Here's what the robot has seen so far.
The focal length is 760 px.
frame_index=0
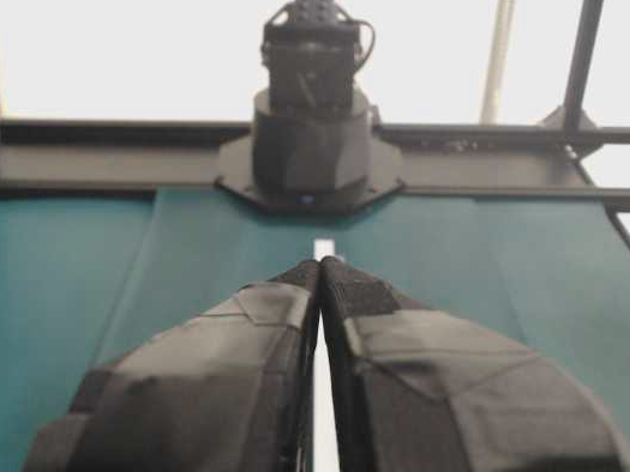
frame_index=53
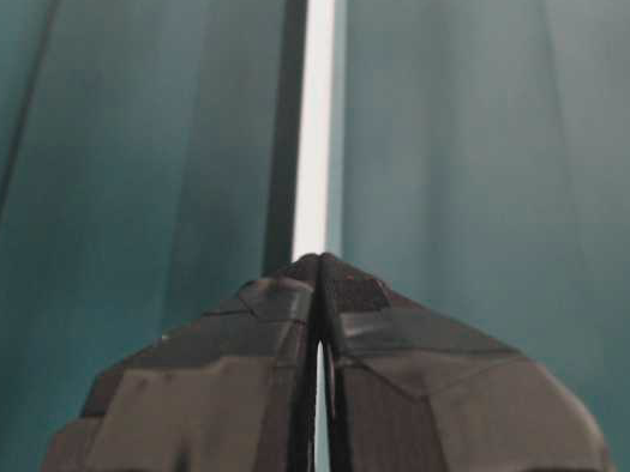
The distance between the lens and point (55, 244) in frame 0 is 658 mm.
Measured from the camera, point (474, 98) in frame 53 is 455 mm away.
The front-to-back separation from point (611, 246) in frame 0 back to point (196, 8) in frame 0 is 511 mm.
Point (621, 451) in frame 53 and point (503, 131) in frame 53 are 188 mm apart.
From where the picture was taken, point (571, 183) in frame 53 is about 432 mm away.
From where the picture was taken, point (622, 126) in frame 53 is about 455 mm away.
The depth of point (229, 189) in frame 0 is 727 mm.
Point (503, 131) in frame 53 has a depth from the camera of 446 mm.
